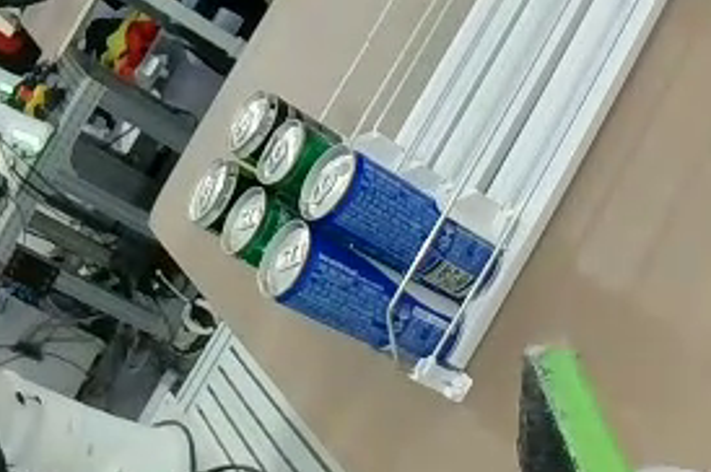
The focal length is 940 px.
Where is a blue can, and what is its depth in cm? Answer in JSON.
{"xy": [359, 200], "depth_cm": 56.1}
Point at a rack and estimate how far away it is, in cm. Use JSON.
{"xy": [486, 115], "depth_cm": 71.9}
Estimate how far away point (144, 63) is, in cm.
389.1
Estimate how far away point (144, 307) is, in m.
2.879
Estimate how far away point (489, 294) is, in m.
0.612
